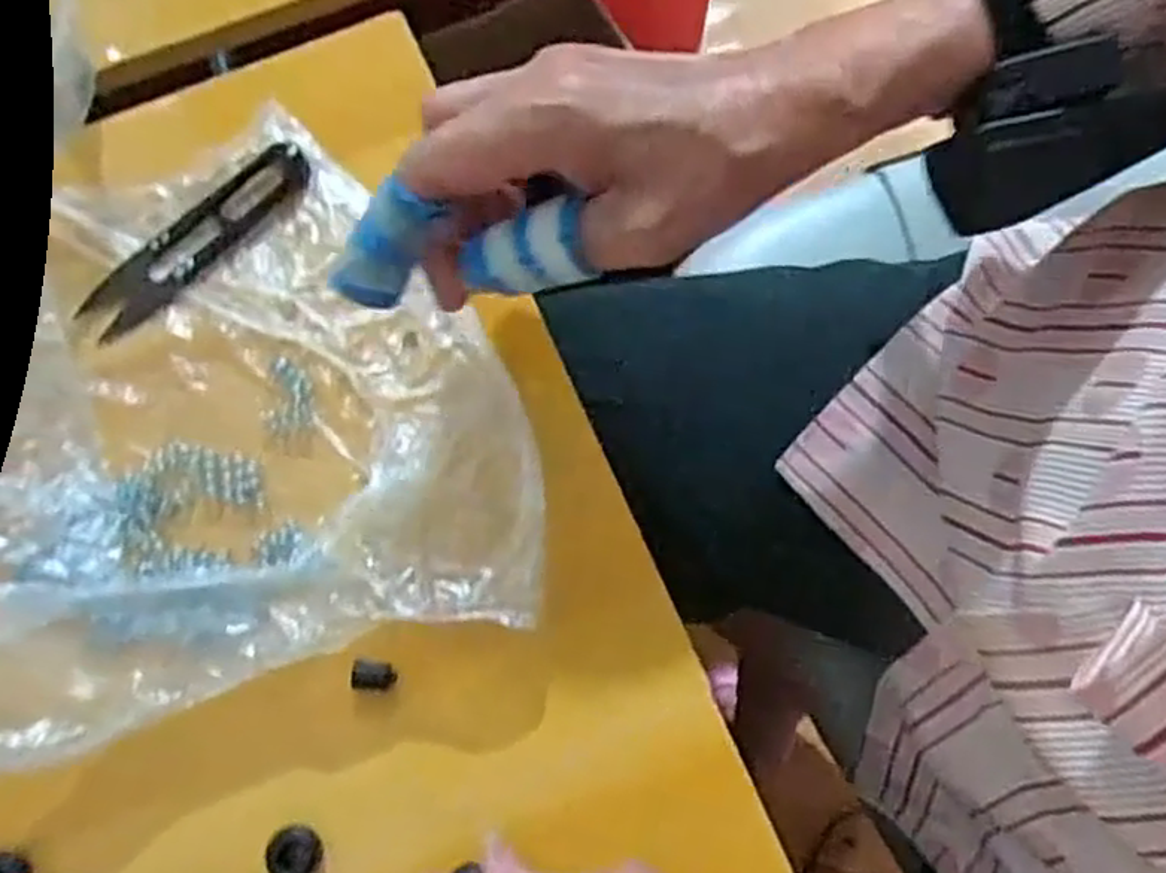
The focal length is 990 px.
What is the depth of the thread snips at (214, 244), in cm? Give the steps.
Opposite edges: (78, 319), (298, 145)
Physical span ≈ 10.7 cm
Apparent span = √((298 − 78)² + (319 − 145)²) = 280 px
Distance = focal length × physical span ÷ apparent span = 990 × 10.7 ÷ 280 = 37.8 cm
